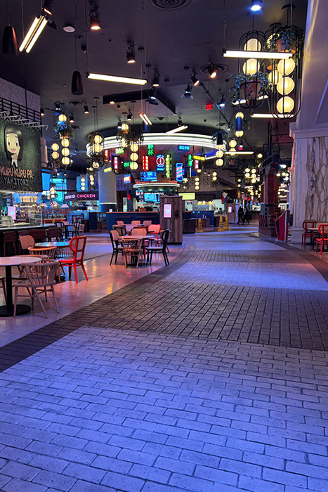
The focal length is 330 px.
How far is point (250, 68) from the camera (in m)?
5.846
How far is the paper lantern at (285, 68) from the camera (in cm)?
545.3
